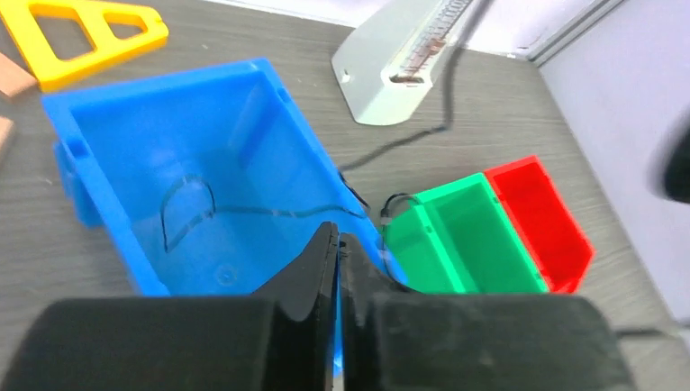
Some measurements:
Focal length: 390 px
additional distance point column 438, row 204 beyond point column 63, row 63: 13.1 cm.
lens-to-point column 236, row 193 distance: 36.2 cm.
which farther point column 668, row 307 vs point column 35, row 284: Point column 668, row 307.
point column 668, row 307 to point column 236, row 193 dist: 73.1 cm.
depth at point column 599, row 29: 73.9 cm.
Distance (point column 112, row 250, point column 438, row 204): 33.1 cm.
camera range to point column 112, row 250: 29.7 cm.
